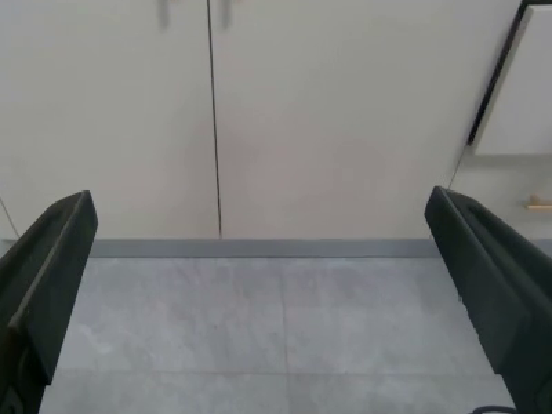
Prompt: Not the pixel distance, the real one: how far is pixel (x=293, y=402) from pixel (x=547, y=200)? [centimetres]
Response: 59.6 cm

Prompt: I need to know: is pixel (x=486, y=402) nearer the camera than pixel (x=159, y=243) is?
Response: yes

Prompt: So which is further, pixel (x=547, y=200) or pixel (x=319, y=17)?
Response: pixel (x=547, y=200)

Prompt: How far does pixel (x=275, y=322) lie from the point of view of this shot? [centimetres]
Response: 90.7 cm

Prompt: Depth reading at pixel (x=293, y=402)? [centimetres]
Response: 77.8 cm

Prompt: camera to pixel (x=536, y=160) distance pls
[centimetres]
Response: 82.0 cm

Prompt: What is the true 3D distance from pixel (x=319, y=17) to pixel (x=536, y=160)? [centimetres]
Response: 46.7 cm

